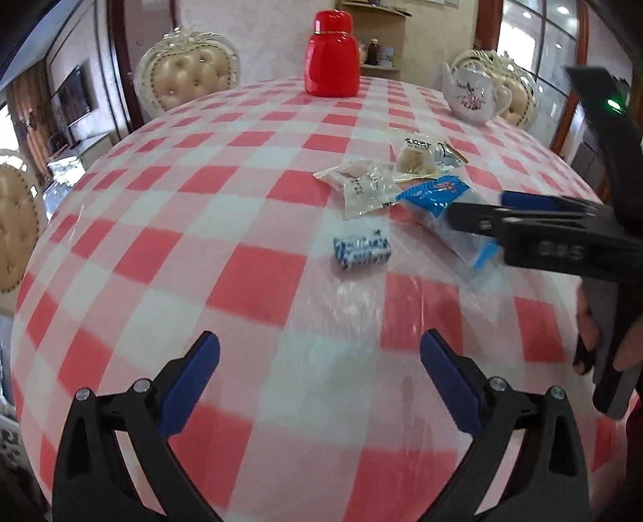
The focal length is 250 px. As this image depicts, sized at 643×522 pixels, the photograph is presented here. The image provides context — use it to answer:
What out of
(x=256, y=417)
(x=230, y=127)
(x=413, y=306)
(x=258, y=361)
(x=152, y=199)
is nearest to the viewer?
(x=256, y=417)

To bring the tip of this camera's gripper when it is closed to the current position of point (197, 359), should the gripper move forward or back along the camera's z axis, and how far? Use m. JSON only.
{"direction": "back", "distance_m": 0.043}

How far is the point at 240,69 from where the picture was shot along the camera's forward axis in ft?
3.087

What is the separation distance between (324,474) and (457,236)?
0.176 metres

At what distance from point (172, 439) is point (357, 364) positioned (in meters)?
0.115

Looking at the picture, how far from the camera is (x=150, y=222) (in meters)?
0.199

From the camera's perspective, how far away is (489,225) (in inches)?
4.39

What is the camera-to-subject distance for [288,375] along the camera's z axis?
122 mm

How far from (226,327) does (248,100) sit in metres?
0.576

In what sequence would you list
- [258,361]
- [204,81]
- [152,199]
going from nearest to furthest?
1. [258,361]
2. [152,199]
3. [204,81]

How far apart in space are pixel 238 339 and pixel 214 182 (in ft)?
0.595

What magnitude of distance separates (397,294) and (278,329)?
3.08 inches

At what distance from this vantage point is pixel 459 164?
0.255 m

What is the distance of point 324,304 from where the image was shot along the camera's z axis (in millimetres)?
150

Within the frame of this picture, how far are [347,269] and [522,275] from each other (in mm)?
163

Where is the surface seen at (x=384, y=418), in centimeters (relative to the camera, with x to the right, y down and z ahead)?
(3.3, 8.0, 10.6)

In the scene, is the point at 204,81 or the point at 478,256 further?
the point at 204,81

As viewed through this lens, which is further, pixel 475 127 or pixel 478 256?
pixel 475 127

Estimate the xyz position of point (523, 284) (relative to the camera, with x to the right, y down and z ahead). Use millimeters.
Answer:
(175, 18, 160)

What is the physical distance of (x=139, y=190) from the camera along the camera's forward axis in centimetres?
24.0

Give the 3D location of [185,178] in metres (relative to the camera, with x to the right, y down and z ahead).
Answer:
(-0.160, -0.101, 0.249)

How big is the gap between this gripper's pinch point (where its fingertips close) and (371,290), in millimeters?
46

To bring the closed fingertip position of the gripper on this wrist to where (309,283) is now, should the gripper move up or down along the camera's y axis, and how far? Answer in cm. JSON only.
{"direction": "up", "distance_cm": 2.2}

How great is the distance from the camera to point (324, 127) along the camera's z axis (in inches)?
13.37

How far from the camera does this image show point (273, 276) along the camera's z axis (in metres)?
0.163

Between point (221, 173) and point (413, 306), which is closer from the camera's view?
point (413, 306)

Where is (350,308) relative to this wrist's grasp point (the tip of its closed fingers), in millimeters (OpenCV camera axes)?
(19, -7, 18)
